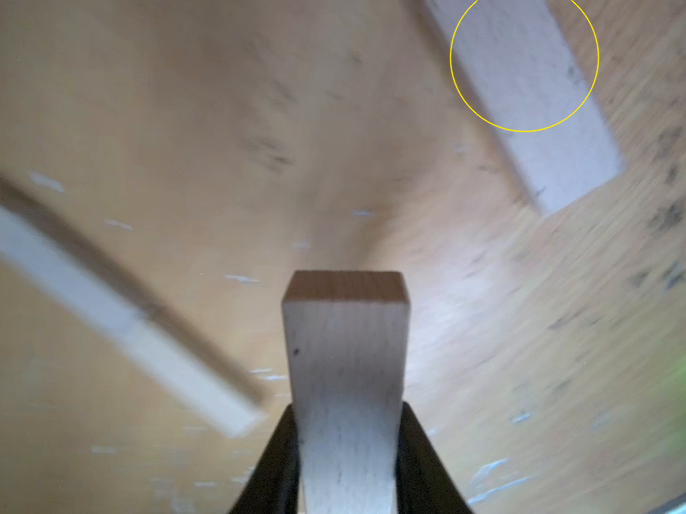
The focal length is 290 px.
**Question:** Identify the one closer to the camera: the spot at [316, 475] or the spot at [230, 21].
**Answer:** The spot at [316, 475].

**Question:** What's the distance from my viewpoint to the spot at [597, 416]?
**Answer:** 15.4 cm.

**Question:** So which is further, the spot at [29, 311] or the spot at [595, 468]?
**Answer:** The spot at [29, 311].

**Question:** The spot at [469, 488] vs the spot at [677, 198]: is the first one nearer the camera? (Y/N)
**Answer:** N.

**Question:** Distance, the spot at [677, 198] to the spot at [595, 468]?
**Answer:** 14.4 cm.

